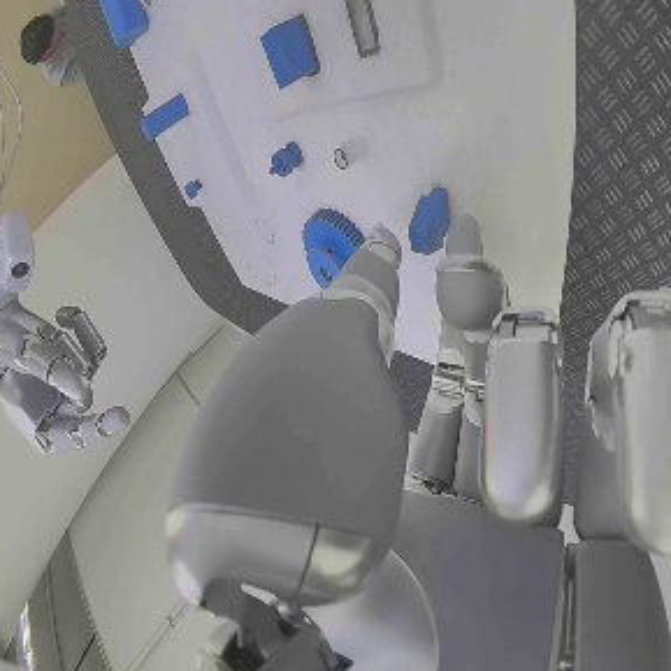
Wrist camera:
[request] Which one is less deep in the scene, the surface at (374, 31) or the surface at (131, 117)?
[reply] the surface at (374, 31)
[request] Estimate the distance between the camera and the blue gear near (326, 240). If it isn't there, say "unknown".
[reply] 20.2 centimeters
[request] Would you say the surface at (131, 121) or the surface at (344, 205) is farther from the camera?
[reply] the surface at (131, 121)
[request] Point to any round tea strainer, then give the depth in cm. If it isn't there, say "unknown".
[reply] unknown
